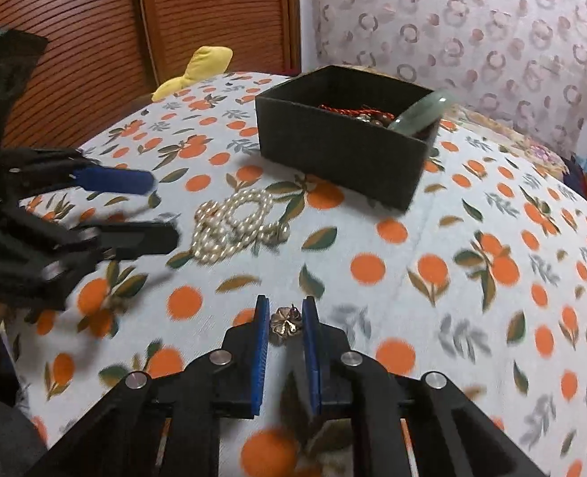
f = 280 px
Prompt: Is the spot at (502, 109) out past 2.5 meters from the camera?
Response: no

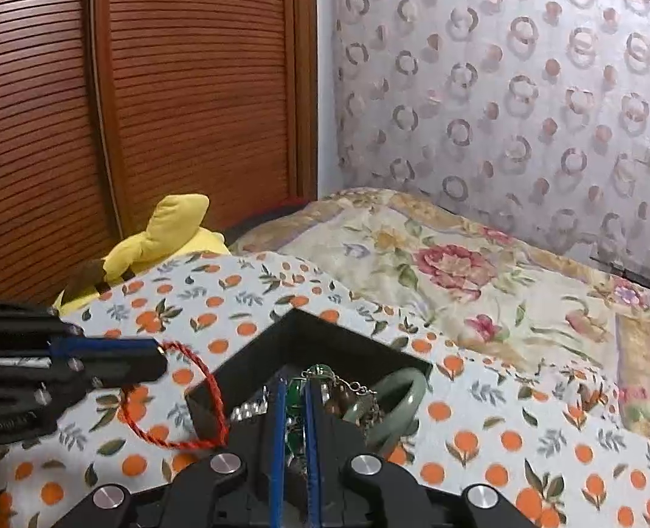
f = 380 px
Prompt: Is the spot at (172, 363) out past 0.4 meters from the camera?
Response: no

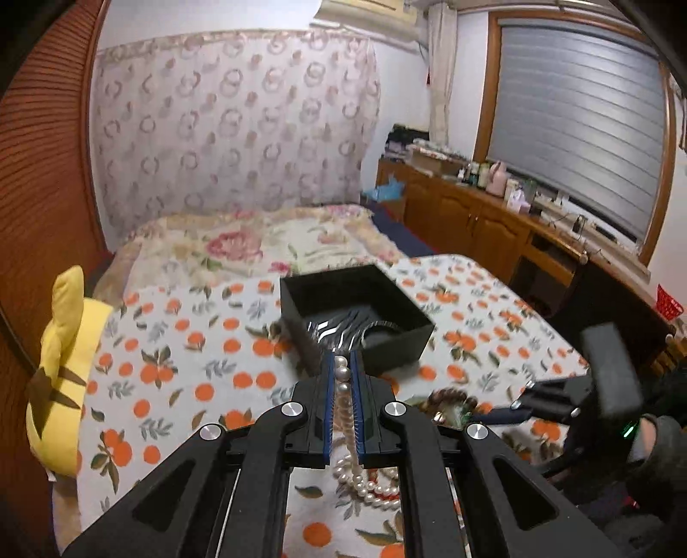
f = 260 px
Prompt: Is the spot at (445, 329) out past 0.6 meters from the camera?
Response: no

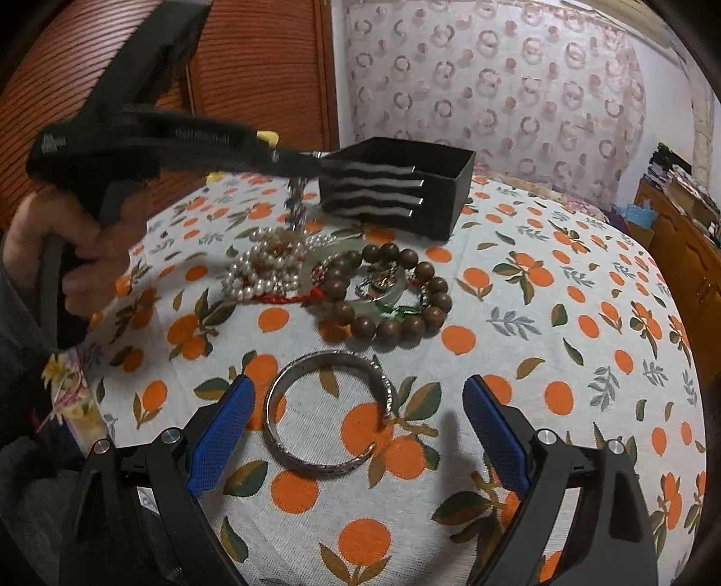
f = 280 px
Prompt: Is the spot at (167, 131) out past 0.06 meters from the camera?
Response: yes

